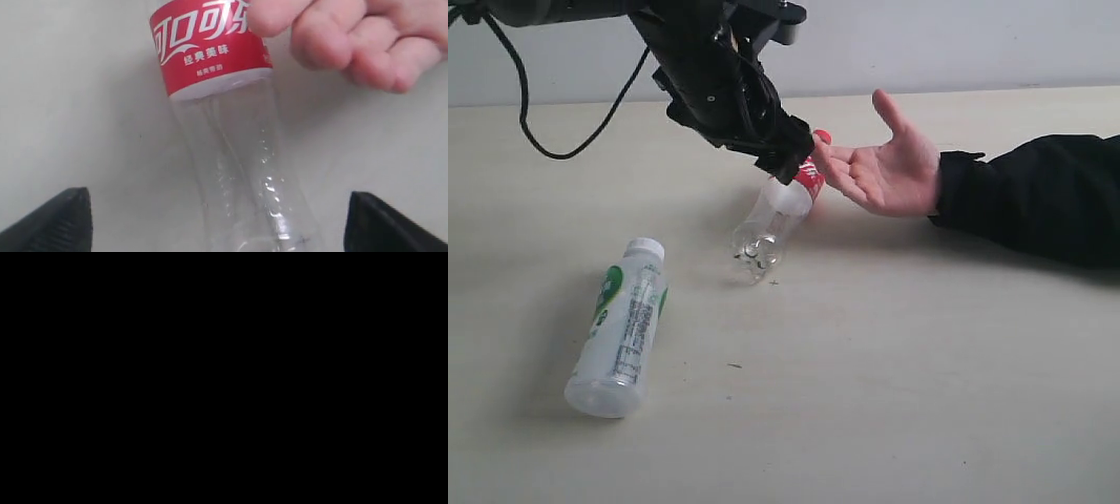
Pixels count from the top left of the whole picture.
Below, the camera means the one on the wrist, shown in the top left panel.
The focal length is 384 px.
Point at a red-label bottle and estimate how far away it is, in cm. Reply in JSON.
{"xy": [228, 142], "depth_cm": 25.0}
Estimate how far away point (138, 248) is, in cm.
24.7
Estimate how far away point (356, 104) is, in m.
0.248
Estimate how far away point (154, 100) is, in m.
0.256
